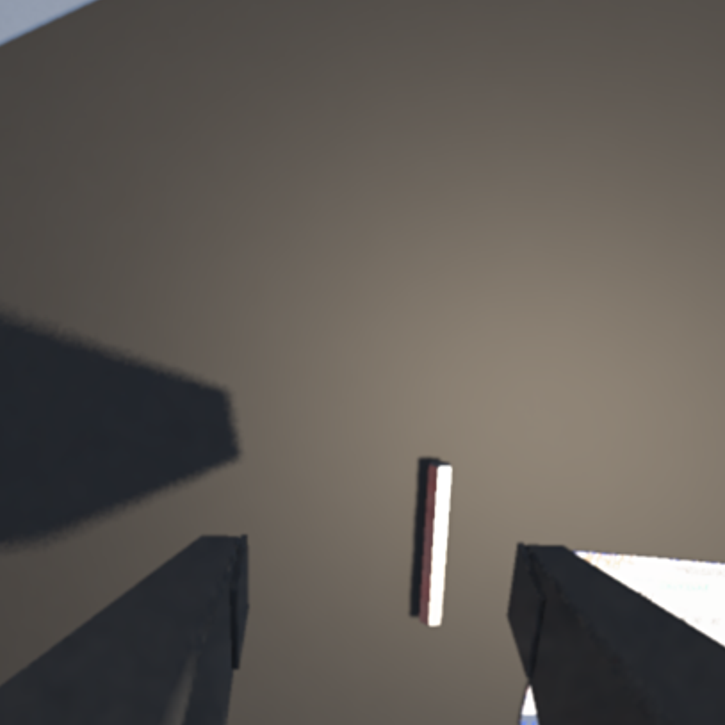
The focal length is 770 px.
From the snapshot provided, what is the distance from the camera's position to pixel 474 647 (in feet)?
0.681

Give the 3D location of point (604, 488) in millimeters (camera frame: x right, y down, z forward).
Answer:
(67, 35, 214)

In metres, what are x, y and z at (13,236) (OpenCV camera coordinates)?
(-0.071, -0.026, 0.154)

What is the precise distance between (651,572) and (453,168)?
129 millimetres

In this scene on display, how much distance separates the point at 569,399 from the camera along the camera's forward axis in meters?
0.206

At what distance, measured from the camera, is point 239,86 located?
166 mm

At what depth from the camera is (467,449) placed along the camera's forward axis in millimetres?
198

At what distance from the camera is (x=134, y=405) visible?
16.7cm

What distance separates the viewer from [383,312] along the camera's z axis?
0.184 metres

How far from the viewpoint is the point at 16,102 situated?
5.96 inches

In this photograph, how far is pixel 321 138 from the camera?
0.569 feet

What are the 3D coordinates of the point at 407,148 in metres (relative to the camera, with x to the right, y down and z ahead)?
(0.010, -0.049, 0.181)

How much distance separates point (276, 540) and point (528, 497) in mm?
69

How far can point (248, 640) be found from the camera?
18.5 cm
